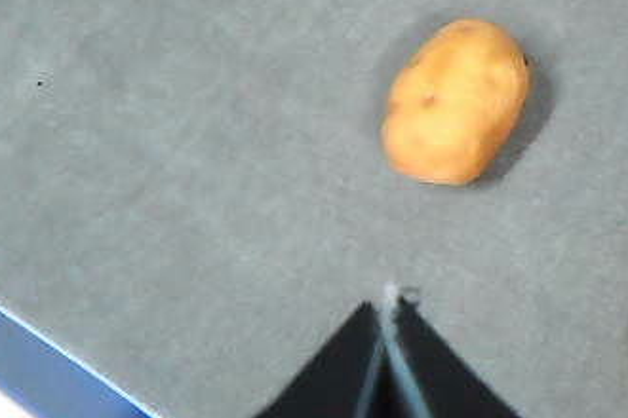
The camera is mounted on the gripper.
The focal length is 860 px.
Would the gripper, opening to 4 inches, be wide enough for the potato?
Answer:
yes
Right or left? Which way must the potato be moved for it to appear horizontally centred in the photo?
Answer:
left
